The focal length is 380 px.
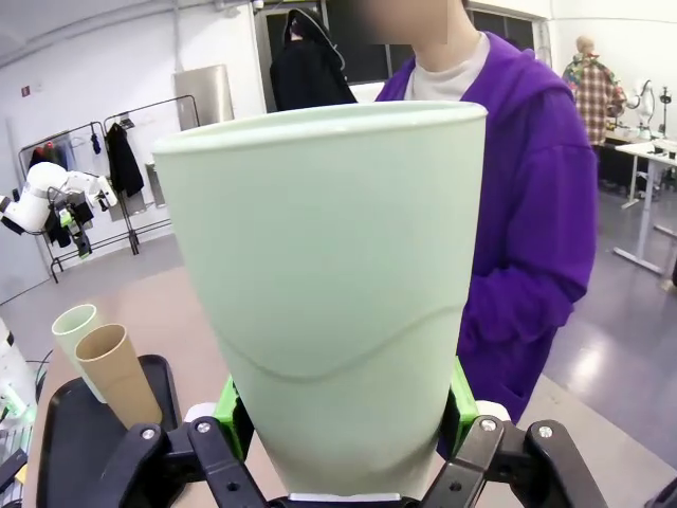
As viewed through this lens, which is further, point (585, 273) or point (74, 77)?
point (74, 77)

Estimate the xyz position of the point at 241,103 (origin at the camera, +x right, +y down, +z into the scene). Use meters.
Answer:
(-1.122, -1.769, 3.873)

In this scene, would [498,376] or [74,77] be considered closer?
[498,376]

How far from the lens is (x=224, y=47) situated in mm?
3565

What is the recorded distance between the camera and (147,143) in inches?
137.37

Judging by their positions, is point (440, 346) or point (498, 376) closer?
point (440, 346)

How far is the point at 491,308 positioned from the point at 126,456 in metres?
0.498

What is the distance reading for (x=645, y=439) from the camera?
114.7 cm

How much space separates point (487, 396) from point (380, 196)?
63.1cm

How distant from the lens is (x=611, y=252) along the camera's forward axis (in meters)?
2.613

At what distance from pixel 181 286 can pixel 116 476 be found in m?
0.916

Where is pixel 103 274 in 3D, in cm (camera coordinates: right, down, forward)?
(-234.9, 10.2, 324.4)

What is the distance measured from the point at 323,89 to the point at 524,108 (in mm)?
1824

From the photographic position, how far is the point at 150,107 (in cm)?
338.1

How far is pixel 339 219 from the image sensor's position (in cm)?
6.2

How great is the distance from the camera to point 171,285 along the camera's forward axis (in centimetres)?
93.2

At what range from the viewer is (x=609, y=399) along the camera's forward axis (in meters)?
1.409

